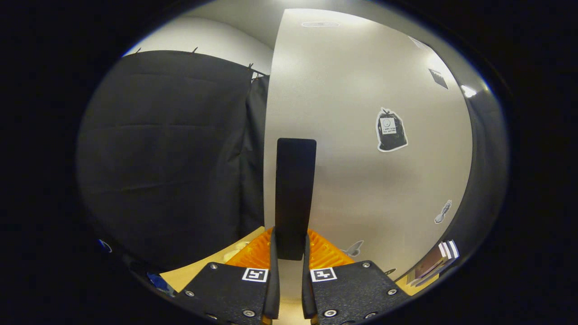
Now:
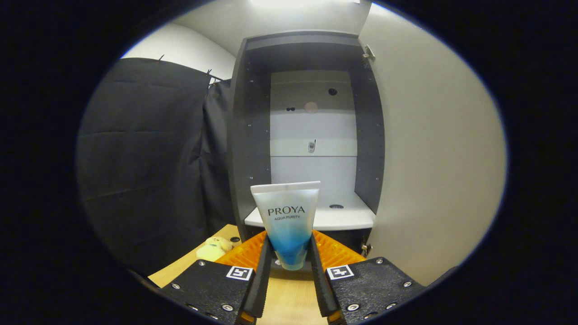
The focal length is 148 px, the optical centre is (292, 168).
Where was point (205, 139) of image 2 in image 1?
[248, 136]
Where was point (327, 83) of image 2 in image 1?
hidden
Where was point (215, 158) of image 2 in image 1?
[253, 155]
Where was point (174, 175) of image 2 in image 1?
[216, 166]
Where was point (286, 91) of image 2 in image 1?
hidden
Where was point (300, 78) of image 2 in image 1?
hidden
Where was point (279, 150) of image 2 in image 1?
hidden
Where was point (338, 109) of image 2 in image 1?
hidden
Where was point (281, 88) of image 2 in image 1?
hidden
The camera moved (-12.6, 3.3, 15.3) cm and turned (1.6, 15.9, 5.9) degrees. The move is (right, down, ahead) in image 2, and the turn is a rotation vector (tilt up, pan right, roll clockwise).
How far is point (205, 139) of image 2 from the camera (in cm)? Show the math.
Match in image 1: (248, 136)
Lens distortion: too large to triangulate
Depth: about 89.2 cm
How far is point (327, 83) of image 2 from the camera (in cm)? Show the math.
Match in image 1: hidden, so can't triangulate
Depth: about 50.3 cm
